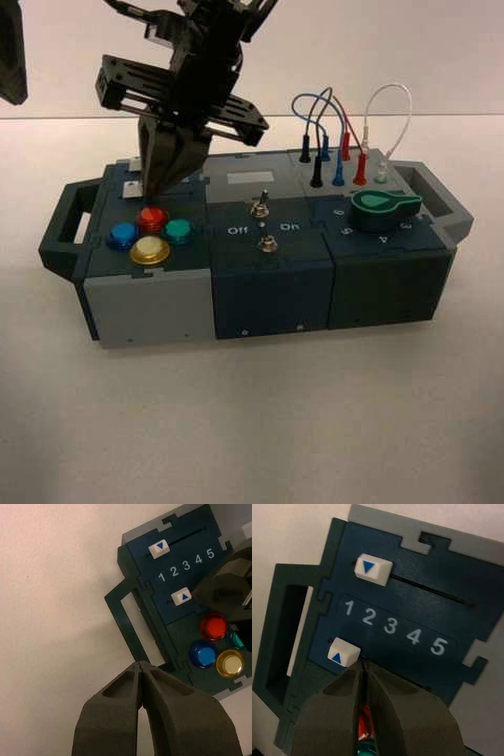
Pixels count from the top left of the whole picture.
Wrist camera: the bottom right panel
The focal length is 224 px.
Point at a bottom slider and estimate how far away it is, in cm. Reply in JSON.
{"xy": [345, 651], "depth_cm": 14.0}
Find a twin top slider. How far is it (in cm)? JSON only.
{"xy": [372, 569], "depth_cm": 11.9}
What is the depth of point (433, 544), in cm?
11.8
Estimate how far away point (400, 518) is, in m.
0.123
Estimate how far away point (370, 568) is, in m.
0.119
